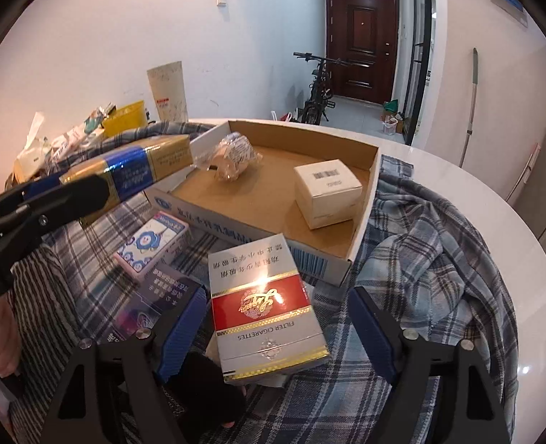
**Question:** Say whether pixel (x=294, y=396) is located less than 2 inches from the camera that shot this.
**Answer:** no

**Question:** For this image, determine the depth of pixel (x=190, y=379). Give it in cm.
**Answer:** 9.2 centimetres

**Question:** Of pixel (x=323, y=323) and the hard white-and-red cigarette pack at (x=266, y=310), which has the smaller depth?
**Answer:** the hard white-and-red cigarette pack at (x=266, y=310)

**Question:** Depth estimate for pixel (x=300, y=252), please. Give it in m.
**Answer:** 0.162 metres

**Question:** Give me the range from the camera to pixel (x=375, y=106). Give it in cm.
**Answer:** 309.9 centimetres

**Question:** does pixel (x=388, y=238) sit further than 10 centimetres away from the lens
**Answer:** yes

